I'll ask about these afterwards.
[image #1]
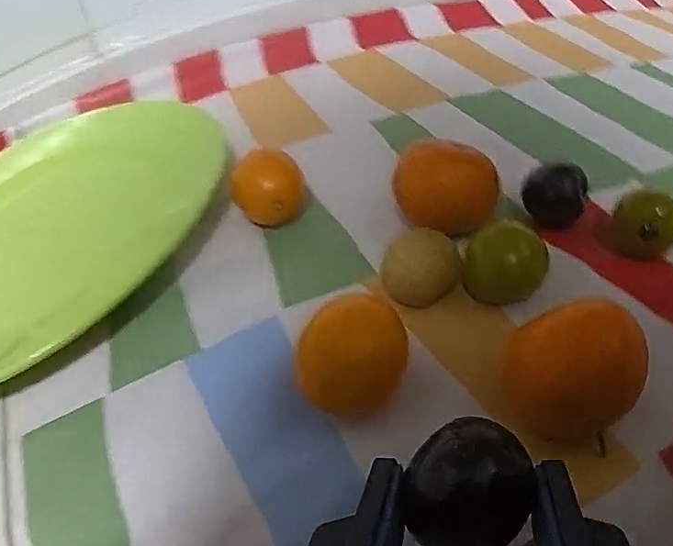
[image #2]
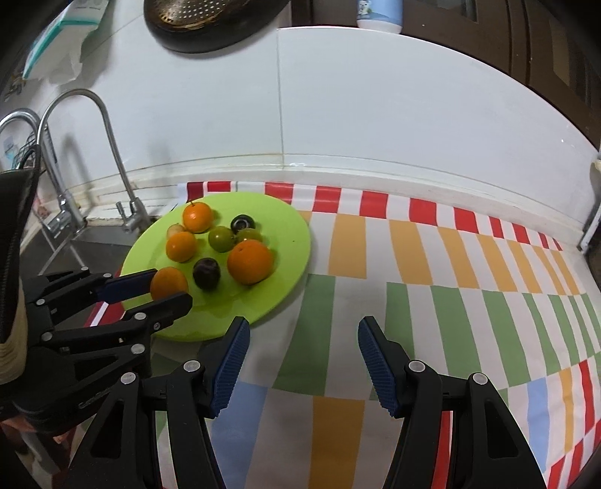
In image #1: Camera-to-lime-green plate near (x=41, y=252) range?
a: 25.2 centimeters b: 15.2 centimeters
a
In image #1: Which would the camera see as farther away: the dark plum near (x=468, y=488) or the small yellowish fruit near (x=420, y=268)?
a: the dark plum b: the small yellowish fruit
b
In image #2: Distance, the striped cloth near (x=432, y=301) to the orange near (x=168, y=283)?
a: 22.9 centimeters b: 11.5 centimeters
a
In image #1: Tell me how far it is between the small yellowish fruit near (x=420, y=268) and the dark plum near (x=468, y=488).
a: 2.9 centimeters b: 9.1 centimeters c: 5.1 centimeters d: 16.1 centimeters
b
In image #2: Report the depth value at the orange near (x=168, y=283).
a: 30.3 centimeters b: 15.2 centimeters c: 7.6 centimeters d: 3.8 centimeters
b
